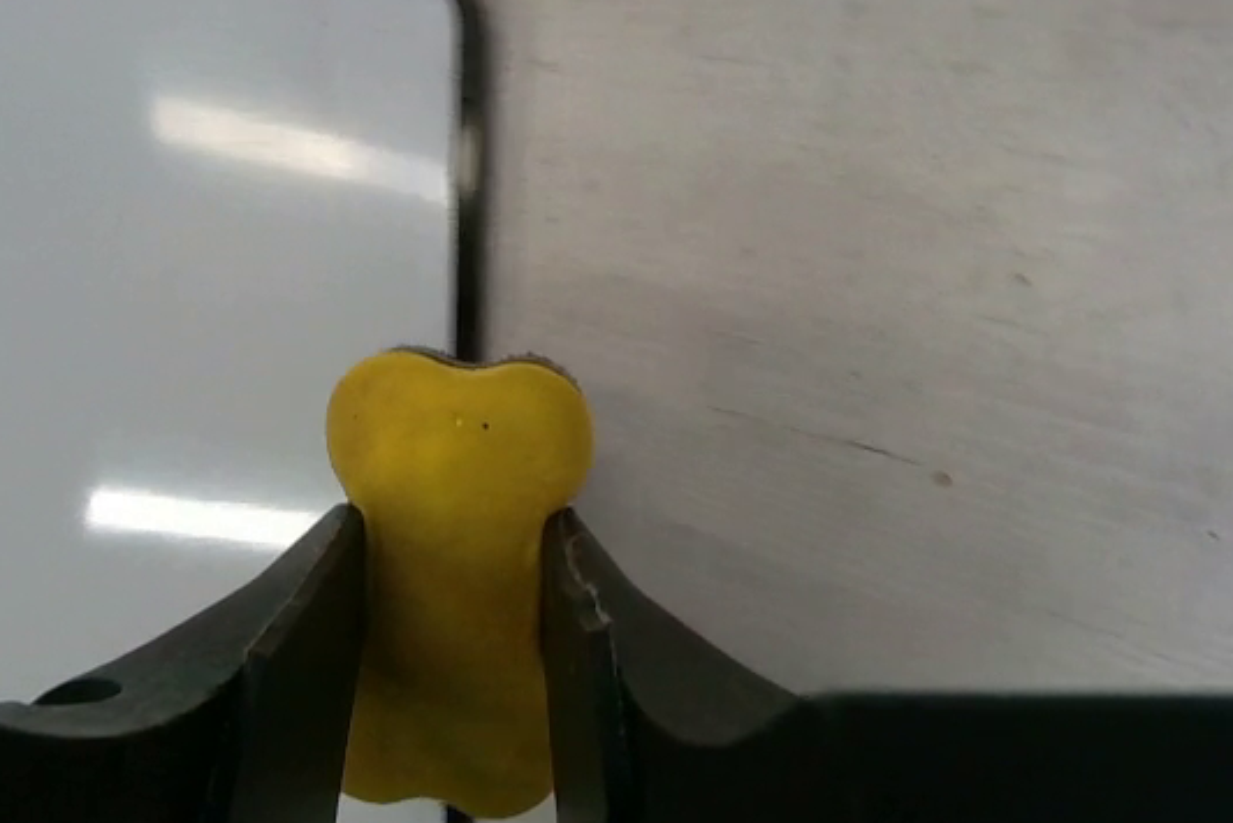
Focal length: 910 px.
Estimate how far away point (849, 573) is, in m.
0.16
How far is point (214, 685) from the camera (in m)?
0.08
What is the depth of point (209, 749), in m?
0.06
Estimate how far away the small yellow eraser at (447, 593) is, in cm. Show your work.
Real span ≈ 6.7 cm
Opposite edges: (432, 797), (465, 365)
Span in the image = √((465 - 432)² + (797 - 365)²) = 433 px
Distance from the camera = focal length × real span / span in the image = 910 × 6.7 / 433 = 14.1 cm
